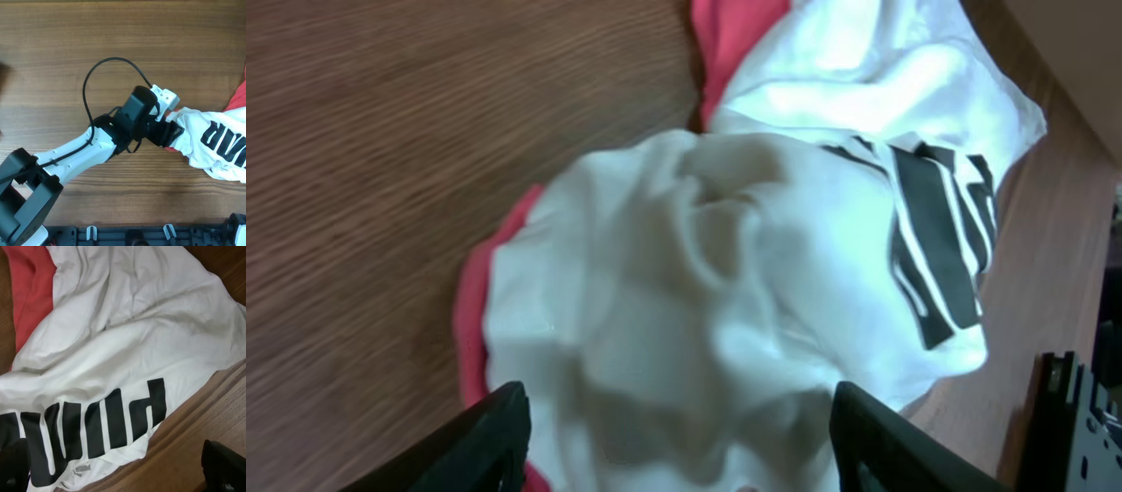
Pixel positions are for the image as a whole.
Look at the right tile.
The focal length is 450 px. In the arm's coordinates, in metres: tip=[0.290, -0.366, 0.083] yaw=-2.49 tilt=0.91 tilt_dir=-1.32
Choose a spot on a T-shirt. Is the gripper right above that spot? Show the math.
T-shirt: at (698, 275)
Where the gripper would land: (659, 404)
Error right in the picture ~ 0.005 m
Error up in the picture ~ 0.029 m
Picture right, in the arm's axes = (cos(yaw), sin(yaw)) = (cos(-2.49), sin(-2.49)) = (-0.795, -0.606)
Picture up, in the arm's axes = (-sin(yaw), cos(yaw)) = (0.606, -0.795)
Move = error right * picture right + error up * picture up = 0.005 * (-0.795, -0.606) + 0.029 * (0.606, -0.795) = (0.014, -0.026) m
New position = tip + move = (0.290, -0.366) + (0.014, -0.026) = (0.304, -0.392) m
Distance to move = sqrt(0.014**2 + (-0.026)**2) = 0.030 m
Lined up (within 0.02 m)? 0.030 >= 0.02, so no
